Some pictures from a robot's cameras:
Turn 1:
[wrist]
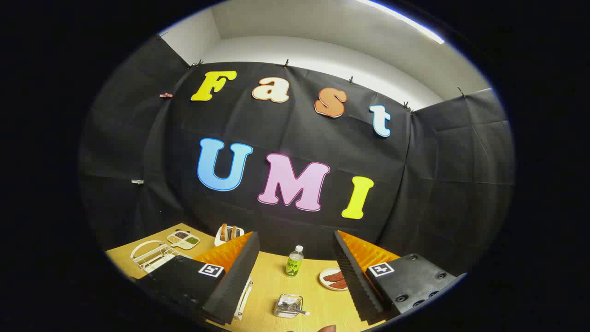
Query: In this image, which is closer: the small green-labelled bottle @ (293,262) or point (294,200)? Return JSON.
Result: {"value": "small green-labelled bottle @ (293,262)"}
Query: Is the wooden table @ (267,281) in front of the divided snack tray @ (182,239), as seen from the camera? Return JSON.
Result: {"value": true}
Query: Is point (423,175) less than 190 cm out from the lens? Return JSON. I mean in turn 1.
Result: {"value": true}
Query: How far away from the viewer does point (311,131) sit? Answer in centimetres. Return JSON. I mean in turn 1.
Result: {"value_cm": 84.0}
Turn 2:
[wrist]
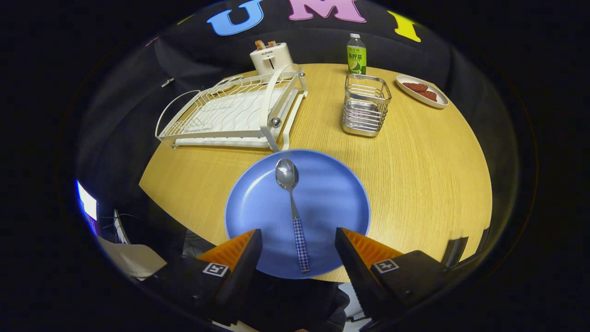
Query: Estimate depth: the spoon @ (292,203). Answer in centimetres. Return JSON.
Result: {"value_cm": 20.6}
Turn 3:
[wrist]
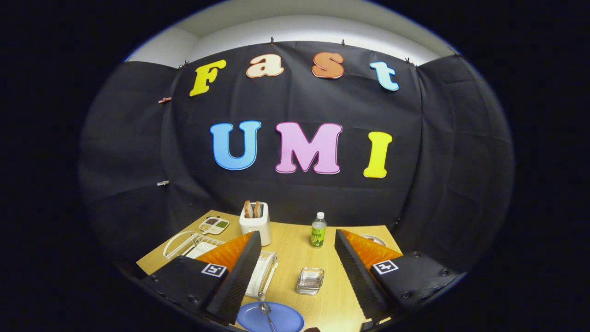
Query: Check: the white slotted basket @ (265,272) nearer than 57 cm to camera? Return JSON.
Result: {"value": true}
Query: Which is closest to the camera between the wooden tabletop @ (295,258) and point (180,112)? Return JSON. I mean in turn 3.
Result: {"value": "wooden tabletop @ (295,258)"}
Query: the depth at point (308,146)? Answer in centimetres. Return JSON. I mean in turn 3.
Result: {"value_cm": 79.1}
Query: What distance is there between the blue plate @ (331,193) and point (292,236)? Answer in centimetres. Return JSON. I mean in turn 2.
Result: {"value_cm": 8.6}
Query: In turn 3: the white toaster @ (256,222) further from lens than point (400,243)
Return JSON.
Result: {"value": false}
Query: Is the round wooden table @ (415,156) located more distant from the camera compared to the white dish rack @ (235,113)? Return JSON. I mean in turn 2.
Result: {"value": false}
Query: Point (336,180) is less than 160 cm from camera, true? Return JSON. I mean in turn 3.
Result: {"value": true}
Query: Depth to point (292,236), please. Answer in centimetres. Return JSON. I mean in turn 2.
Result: {"value_cm": 18.5}
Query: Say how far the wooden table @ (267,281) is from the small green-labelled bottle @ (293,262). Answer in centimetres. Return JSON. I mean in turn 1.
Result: {"value_cm": 16.1}
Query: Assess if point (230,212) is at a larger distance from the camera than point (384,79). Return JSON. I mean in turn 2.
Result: {"value": false}
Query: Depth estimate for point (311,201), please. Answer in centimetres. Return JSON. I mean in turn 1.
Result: {"value_cm": 81.9}
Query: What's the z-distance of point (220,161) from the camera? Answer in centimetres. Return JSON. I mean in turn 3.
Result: {"value_cm": 82.8}
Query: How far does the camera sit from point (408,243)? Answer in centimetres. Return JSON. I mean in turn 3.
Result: {"value_cm": 75.4}
